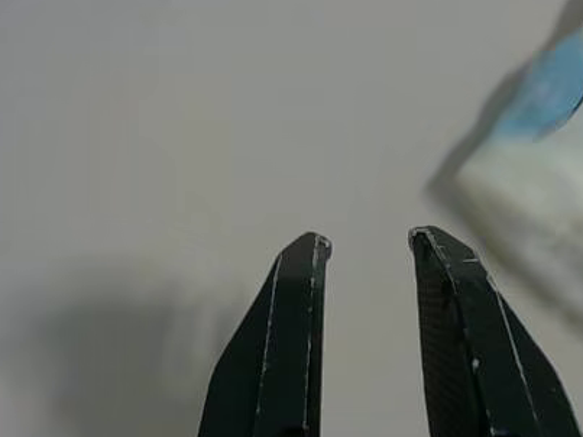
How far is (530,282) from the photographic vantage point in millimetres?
302

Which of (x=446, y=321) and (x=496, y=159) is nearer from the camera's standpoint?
(x=446, y=321)

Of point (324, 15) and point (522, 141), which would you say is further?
point (324, 15)

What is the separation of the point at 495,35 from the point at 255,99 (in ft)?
0.54

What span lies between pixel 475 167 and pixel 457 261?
223mm

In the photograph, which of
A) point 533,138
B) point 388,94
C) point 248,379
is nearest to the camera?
point 248,379

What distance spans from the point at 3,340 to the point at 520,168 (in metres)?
0.27

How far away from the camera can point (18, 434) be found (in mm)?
296

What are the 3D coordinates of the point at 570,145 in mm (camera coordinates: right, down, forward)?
(132, -35, 271)

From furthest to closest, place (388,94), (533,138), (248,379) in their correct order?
(388,94) → (533,138) → (248,379)

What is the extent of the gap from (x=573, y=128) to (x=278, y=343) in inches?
9.67

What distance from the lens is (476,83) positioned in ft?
1.17

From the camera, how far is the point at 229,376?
75 mm

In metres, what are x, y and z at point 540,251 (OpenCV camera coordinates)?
(0.124, 0.016, 0.289)

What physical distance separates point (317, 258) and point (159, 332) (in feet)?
0.75

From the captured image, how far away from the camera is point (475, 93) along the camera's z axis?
0.35 meters

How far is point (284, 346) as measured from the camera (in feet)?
0.26

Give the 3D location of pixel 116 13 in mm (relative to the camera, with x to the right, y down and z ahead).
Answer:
(-117, -138, 398)

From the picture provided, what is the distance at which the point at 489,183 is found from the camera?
29.4 centimetres

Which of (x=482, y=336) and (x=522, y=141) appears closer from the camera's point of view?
(x=482, y=336)

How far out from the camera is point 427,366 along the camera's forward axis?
0.302ft

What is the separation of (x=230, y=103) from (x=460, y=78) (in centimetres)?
14.3

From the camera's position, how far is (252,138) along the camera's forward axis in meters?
0.35
